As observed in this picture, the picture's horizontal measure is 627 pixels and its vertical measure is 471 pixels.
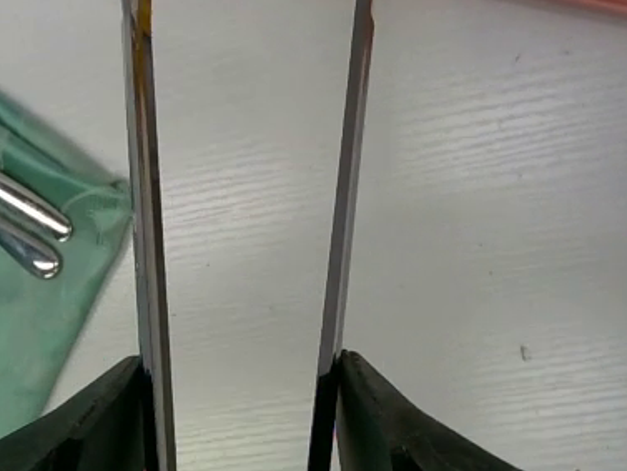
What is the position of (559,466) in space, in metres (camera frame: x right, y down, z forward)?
(0.109, 0.102, 0.291)

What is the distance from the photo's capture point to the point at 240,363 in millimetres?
314

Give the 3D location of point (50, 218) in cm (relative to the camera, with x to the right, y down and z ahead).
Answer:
(-13.0, -0.8, 31.8)

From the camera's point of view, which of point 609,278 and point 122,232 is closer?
point 609,278

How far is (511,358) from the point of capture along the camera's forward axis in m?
0.292

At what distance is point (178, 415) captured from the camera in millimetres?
321

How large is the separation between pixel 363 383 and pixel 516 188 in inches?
7.52

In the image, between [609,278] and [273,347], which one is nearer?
[609,278]

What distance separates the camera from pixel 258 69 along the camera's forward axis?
11.98 inches

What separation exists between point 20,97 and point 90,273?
96 millimetres

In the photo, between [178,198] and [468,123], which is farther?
[178,198]

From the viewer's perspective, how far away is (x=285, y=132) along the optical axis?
0.304 meters

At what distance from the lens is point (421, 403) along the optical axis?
0.985ft

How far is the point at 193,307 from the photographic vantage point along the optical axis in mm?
316

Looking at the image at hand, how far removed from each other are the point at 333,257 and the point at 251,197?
48 millimetres

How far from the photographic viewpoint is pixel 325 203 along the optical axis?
11.92 inches

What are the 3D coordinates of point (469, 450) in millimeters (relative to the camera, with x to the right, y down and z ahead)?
(21, 30, 90)

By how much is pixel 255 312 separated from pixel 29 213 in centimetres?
12.4

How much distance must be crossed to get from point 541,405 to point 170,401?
0.174m

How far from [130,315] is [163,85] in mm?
113

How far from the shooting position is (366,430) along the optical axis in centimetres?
10.2
